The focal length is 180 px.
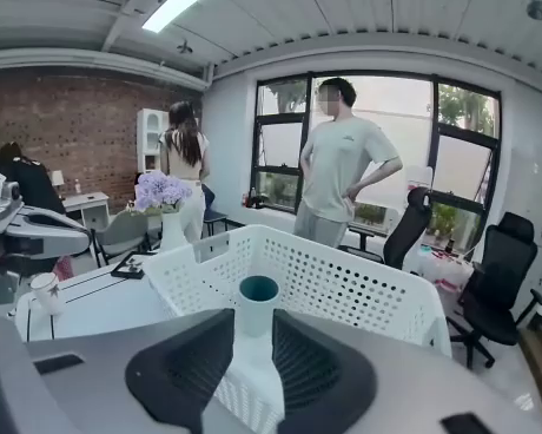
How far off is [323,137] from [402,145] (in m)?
1.64

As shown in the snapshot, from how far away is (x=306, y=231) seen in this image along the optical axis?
128.0 cm

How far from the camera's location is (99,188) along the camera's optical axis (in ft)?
6.30

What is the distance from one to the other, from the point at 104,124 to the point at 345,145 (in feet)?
9.93

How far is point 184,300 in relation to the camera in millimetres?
257

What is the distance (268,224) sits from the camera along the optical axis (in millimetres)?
2888

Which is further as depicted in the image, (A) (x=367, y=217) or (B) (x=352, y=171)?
(A) (x=367, y=217)

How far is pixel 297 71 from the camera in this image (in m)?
2.26

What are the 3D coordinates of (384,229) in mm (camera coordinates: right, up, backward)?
(1676, -171, -2402)

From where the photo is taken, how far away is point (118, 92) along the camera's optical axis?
1.77 metres

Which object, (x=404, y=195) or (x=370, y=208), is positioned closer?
(x=404, y=195)

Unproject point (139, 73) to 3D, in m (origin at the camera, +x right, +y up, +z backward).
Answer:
(-1.937, 2.217, -1.865)

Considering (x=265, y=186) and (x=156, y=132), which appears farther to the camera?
(x=265, y=186)

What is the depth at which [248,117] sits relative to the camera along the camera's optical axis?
2725 millimetres

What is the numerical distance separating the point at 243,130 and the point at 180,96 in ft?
4.57

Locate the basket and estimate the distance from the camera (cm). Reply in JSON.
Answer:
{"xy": [351, 280], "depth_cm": 28.4}

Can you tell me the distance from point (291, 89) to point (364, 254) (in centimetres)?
265.1

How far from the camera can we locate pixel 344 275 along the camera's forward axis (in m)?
0.29

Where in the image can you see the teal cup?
(257,301)
